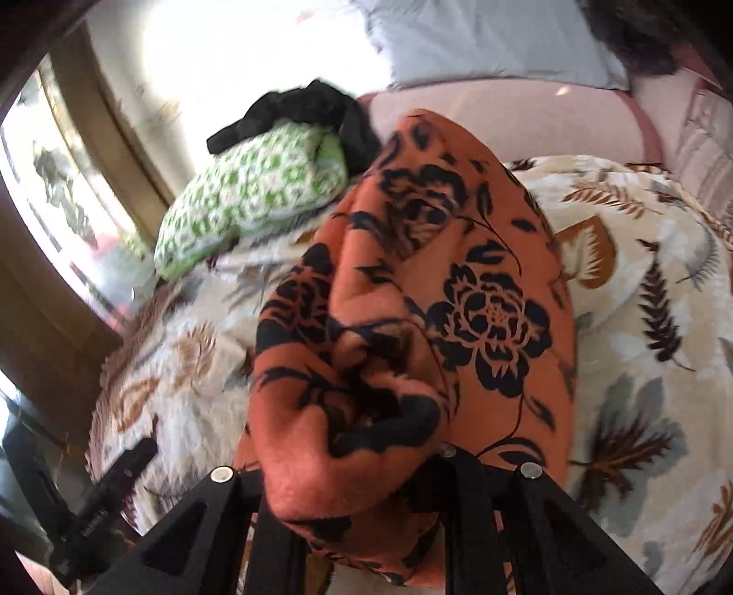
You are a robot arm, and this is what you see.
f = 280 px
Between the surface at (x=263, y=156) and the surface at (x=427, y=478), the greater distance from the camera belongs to the surface at (x=263, y=156).
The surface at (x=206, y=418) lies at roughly eleven inches from the camera.
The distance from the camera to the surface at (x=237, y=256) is twenty-one inches.
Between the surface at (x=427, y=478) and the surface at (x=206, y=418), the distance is twelve inches.
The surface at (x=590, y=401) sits seven inches from the camera.
